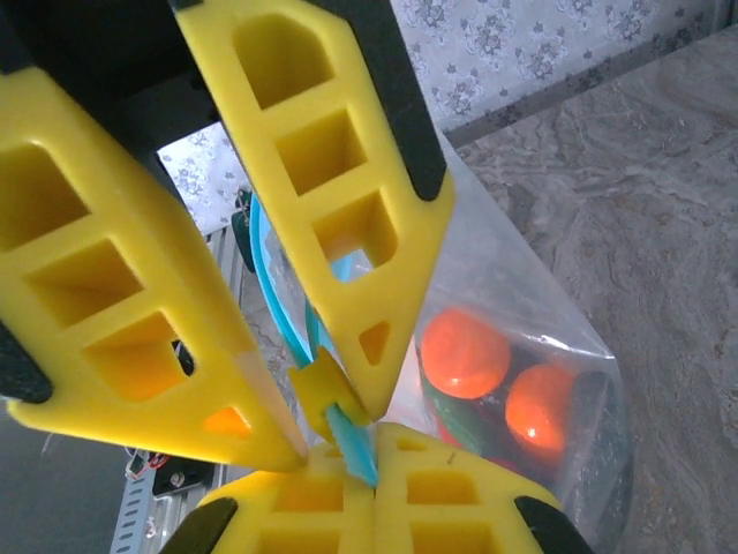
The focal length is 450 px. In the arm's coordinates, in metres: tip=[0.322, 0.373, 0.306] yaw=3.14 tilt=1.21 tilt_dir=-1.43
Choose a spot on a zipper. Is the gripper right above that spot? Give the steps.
Zipper: at (348, 448)
Spot straight below the gripper: (375, 448)
Gap right in the image ≈ 0.005 m (measured in the arm's xy plane; from this camera angle, the point appears left of the landing spot)
Gap up in the image ≈ -0.010 m
Image right, in the arm's axes = (cos(yaw), sin(yaw)) = (cos(3.14), sin(3.14)) = (-1.000, 0.002)
Image up, in the arm's axes = (-sin(yaw), cos(yaw)) = (-0.002, -1.000)
Move = gap right · image right + gap up · image up = 0.005 · (-1.000, 0.002) + (-0.010) · (-0.002, -1.000) = (-0.005, 0.010) m
Goal = tip + move = (0.322, 0.373) + (-0.005, 0.010) = (0.317, 0.383) m
Length of the move = √((-0.005)² + 0.010²) = 0.011 m
Lined up (within 0.02 m)? 0.011 < 0.02, so yes
